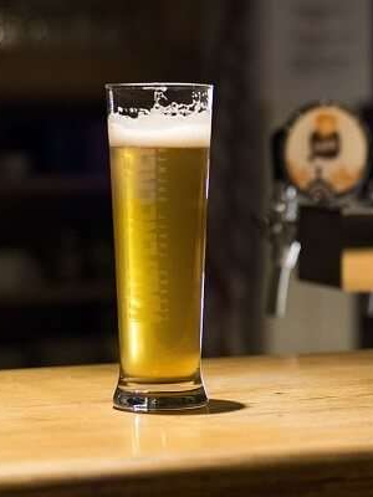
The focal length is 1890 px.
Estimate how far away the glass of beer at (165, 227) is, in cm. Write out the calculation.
Opposite edges: (159, 82), (159, 412)
Physical size ≈ 25.2 cm
Size in pixels = 412 − 82 = 330 px
Depth = focal length × physical size ÷ size in pixels = 1890 × 25.2 ÷ 330 = 144.3 cm
